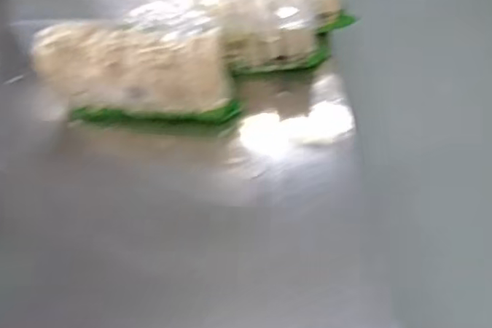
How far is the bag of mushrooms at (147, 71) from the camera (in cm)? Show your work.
Edge pixels: (34, 67), (229, 72)
Physical size ≈ 31.7 cm
Size in pixels = sqrt((229 - 34)^2 + (72 - 67)^2) = 195 px
Focal length ≈ 570 px
Depth = focal length * physical size / size in pixels = 570 * 31.7 / 195 = 92.7 cm
